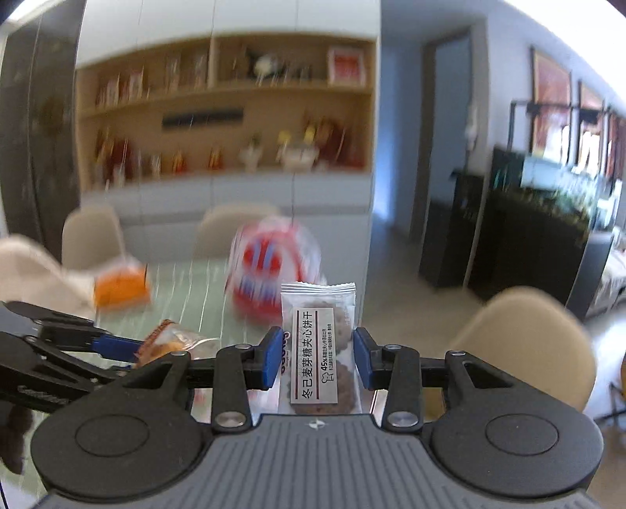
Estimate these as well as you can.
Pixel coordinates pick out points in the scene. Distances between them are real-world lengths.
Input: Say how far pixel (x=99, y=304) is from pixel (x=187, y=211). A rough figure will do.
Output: roughly 0.9 meters
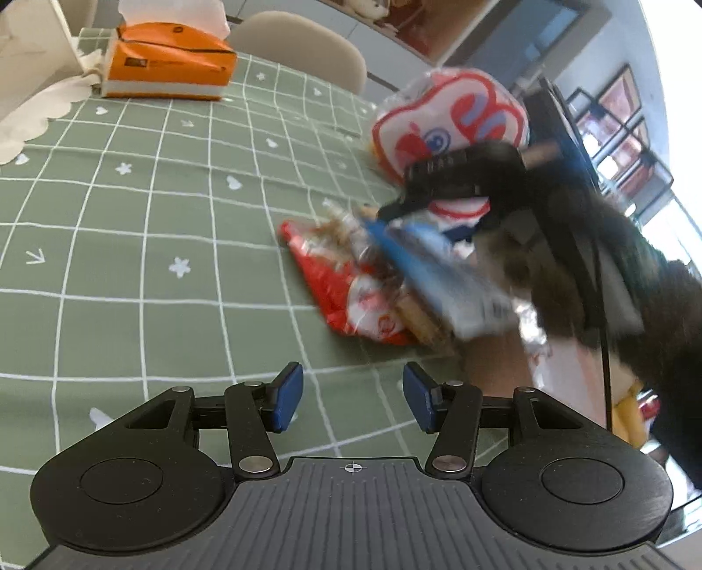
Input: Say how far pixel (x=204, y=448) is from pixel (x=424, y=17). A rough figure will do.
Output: roughly 1.7 meters
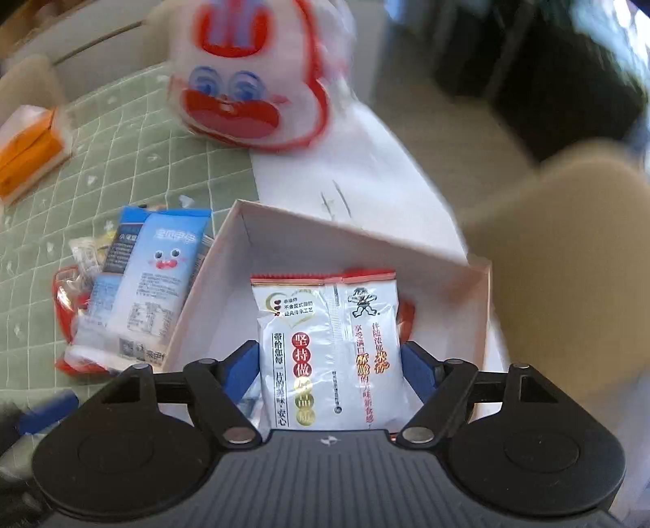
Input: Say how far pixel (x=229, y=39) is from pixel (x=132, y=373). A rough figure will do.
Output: roughly 0.3 meters
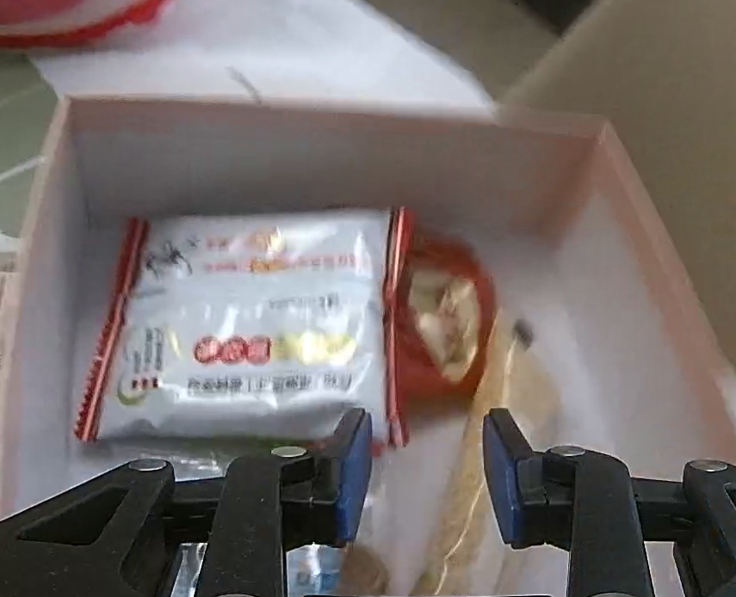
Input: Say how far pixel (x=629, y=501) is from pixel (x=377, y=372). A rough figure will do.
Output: roughly 0.1 meters
